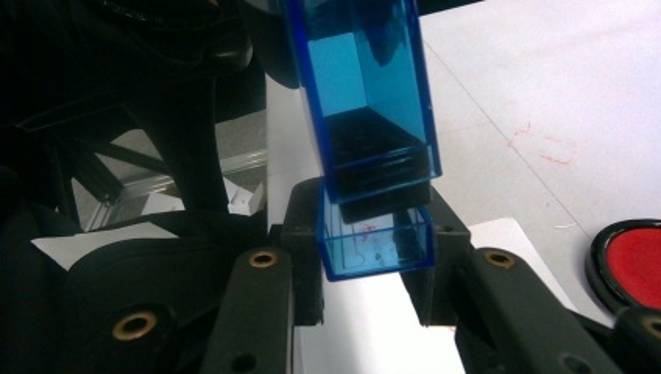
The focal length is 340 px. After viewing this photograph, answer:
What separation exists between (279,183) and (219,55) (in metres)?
0.148

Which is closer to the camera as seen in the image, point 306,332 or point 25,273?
point 306,332

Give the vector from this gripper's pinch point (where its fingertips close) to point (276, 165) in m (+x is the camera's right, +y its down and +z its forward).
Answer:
(-0.056, -0.025, 0.189)

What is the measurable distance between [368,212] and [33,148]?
1.312 m

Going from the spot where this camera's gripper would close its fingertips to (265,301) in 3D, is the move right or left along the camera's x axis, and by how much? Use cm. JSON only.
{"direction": "left", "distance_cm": 2.0}

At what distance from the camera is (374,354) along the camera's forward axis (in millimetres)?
180

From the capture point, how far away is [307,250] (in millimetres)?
78

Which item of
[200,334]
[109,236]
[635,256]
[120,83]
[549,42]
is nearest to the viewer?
[200,334]

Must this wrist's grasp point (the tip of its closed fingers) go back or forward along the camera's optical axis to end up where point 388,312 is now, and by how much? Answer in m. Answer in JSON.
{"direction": "forward", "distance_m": 0.082}

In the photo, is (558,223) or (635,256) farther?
(558,223)

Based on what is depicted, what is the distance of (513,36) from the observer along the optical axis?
0.376m

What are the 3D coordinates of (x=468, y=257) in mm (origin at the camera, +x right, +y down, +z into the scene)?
(30, 16, 74)

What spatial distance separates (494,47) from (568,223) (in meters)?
0.237

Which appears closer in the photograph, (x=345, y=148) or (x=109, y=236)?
(x=345, y=148)

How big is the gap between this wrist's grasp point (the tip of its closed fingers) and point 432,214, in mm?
34

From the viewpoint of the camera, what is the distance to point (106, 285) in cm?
21.5

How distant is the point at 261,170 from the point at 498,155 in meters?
1.129

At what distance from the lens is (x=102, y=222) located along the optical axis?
1.191 m

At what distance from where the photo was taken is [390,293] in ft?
0.660

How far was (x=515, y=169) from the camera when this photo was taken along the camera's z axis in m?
0.248

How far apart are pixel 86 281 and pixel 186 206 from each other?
266mm

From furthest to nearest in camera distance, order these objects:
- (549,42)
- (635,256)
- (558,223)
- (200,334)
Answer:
(549,42) → (558,223) → (635,256) → (200,334)

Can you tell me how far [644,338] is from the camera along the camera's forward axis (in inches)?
2.11

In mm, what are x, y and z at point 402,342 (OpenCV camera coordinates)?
(39, 84, 182)

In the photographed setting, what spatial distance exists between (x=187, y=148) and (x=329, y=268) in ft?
1.250

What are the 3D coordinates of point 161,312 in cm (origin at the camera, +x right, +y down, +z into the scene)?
(-3.1, 2.3, 6.1)

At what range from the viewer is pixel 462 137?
0.921 feet
